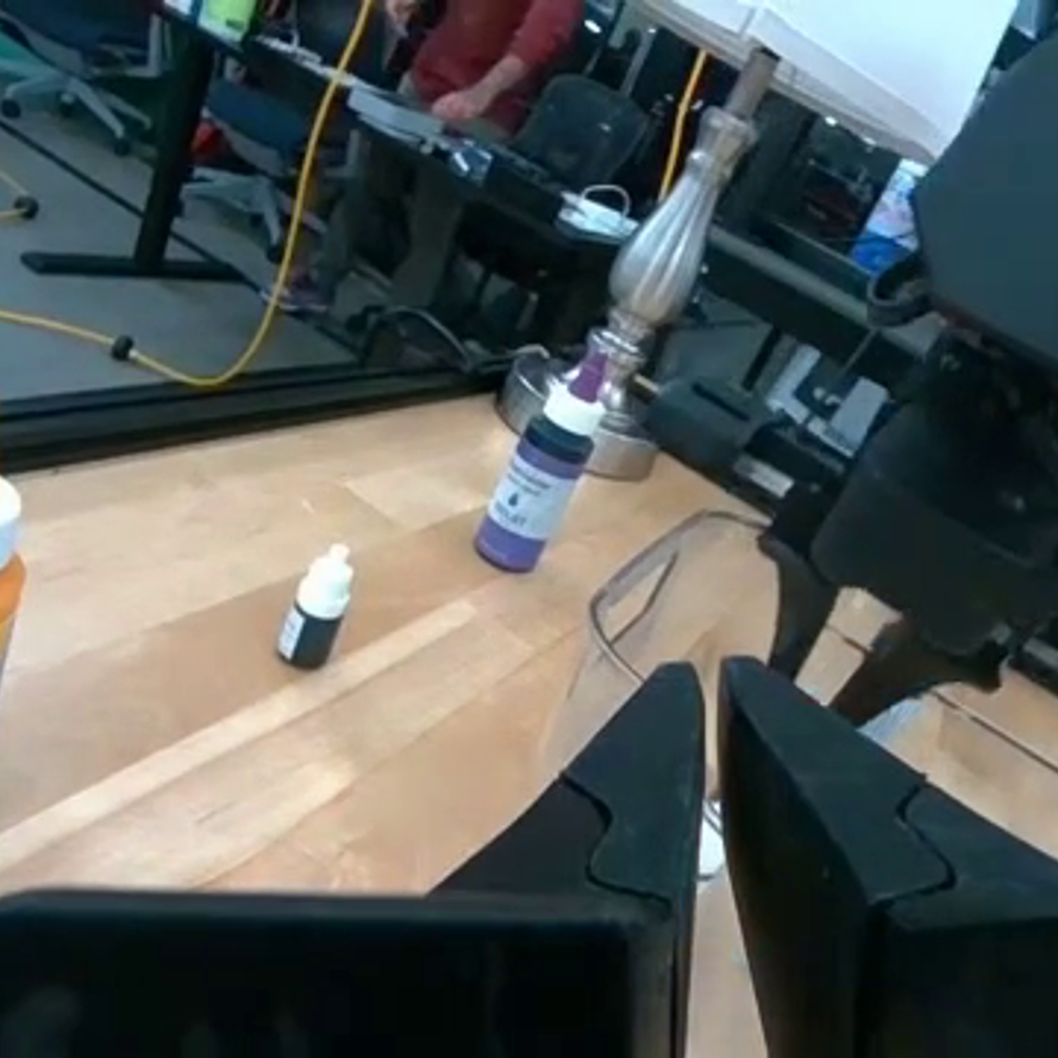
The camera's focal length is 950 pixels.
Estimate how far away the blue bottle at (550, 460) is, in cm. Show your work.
True size: about 11.9 cm
Edges: (498, 567), (601, 359)
Apparent size = sqrt((601 - 498)^2 + (567 - 359)^2) = 232 px
Distance from the camera = focal length * true size / apparent size = 950 * 11.9 / 232 = 48.7 cm
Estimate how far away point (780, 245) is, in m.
1.175
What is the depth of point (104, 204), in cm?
347.5
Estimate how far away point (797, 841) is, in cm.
6.4
